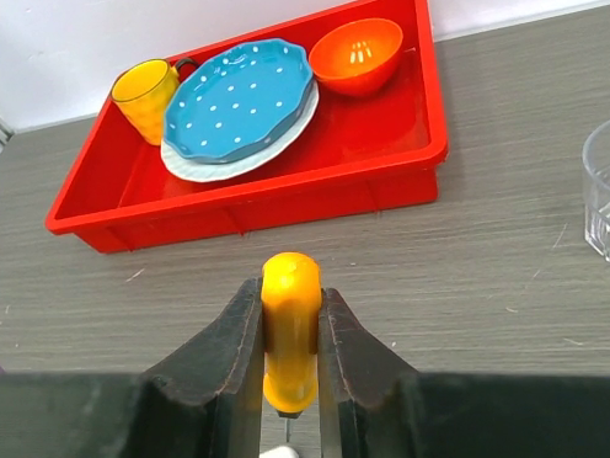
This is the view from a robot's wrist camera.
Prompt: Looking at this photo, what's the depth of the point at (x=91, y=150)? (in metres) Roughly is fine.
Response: 0.59

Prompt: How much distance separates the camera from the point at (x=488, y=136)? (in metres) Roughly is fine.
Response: 0.49

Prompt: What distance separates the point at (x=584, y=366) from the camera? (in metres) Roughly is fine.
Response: 0.33

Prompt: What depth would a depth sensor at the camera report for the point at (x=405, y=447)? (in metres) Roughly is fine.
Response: 0.04

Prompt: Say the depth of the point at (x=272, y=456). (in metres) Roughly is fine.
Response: 0.35

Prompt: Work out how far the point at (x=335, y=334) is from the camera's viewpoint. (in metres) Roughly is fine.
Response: 0.10

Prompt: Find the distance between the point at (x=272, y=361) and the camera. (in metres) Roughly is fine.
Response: 0.13

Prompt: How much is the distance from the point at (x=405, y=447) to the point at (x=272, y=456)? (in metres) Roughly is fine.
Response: 0.35

